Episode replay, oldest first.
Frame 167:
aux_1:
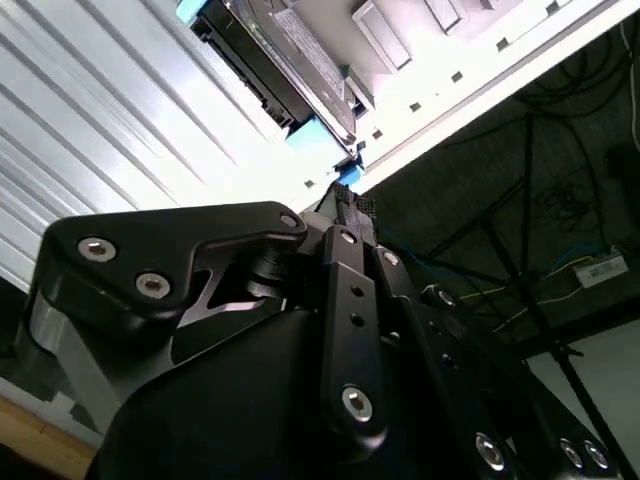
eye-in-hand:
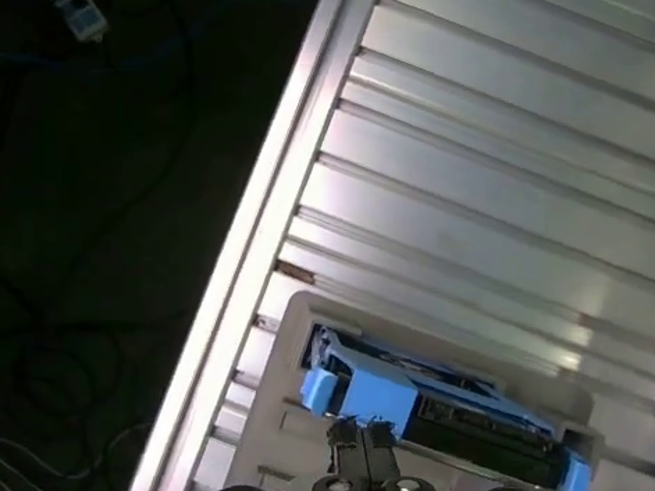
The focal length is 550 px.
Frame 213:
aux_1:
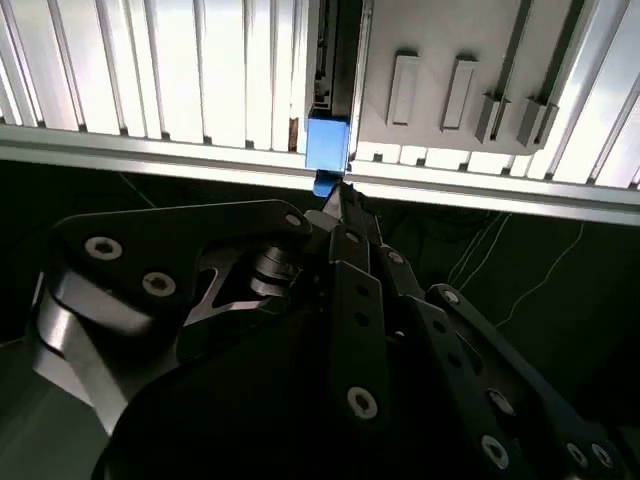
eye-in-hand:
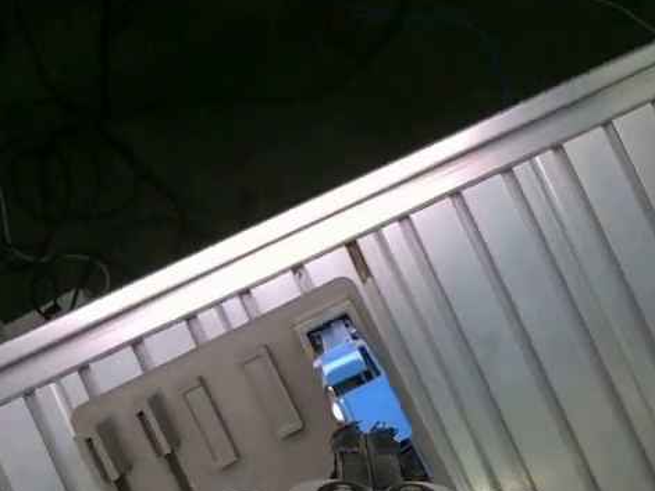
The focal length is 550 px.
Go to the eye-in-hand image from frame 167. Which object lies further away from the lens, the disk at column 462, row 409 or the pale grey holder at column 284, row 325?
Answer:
The pale grey holder is the farther one.
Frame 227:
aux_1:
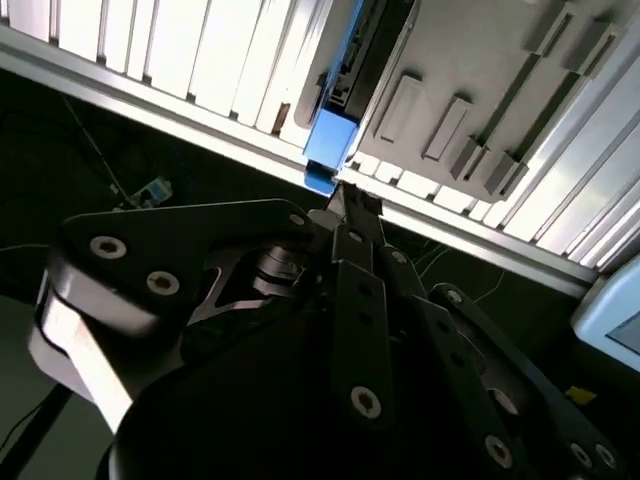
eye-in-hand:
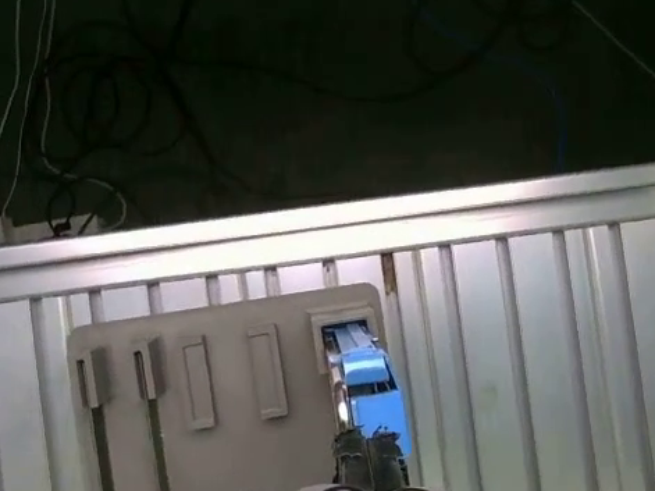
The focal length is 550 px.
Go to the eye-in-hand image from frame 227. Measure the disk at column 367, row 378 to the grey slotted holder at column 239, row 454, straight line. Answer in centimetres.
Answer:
Roughly 18.6 centimetres.
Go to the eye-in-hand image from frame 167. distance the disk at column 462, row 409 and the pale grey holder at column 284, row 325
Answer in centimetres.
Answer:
Estimated: 16.6 centimetres.
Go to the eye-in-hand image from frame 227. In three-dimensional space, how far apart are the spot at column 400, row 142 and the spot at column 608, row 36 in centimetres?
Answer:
~54.2 centimetres
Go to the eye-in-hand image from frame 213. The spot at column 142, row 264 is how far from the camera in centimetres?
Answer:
Roughly 119.7 centimetres.
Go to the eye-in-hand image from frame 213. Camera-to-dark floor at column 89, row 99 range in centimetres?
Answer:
119.4 centimetres from the camera.
